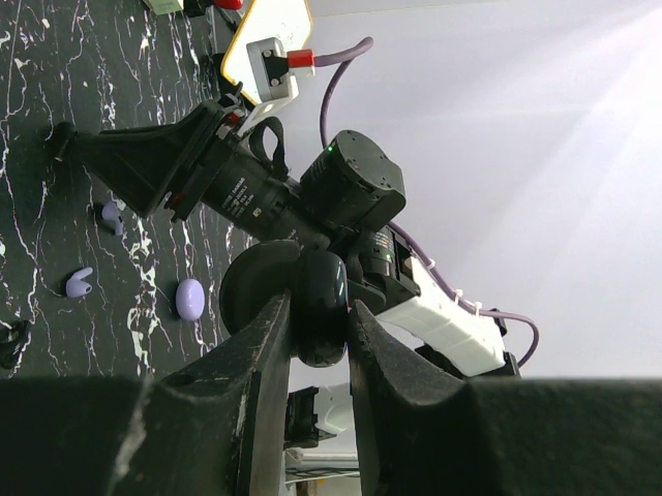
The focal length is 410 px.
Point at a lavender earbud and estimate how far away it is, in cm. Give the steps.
Location: (79, 288)
Edges: (79, 271), (79, 297)
Span in pixels = 297 - 271 = 26 px
Real span ≈ 2.0 cm
Depth = focal length · real span / span in pixels = 410 · 2.0 / 26 = 31.5 cm
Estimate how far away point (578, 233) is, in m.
0.85
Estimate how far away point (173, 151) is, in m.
0.29
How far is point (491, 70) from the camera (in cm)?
85.9
